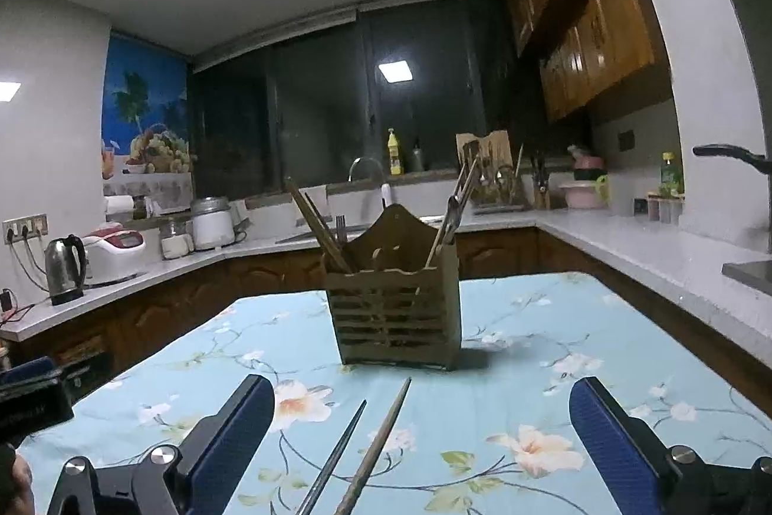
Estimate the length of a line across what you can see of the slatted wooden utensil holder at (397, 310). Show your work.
Real size ≈ 19.1 cm
Opposite edges: (387, 208), (395, 363)
Apparent size = √((395 - 387)² + (363 - 208)²) = 155 px
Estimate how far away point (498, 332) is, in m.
0.481
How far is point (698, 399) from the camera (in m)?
0.247
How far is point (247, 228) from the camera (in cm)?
213.5
